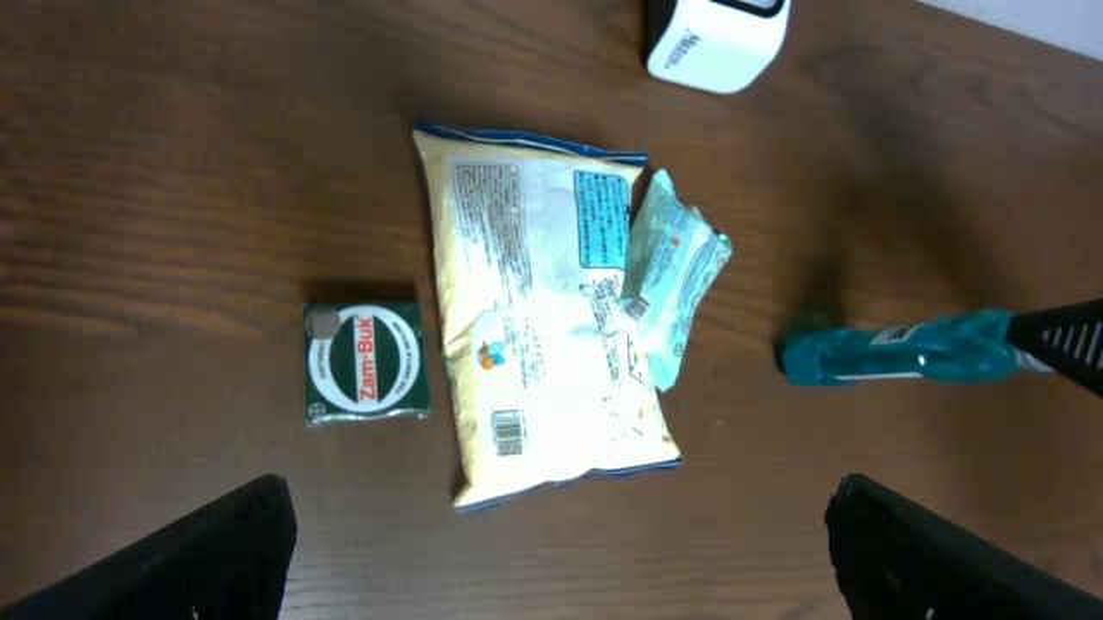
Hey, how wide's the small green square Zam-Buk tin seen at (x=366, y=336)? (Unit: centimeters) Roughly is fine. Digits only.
6
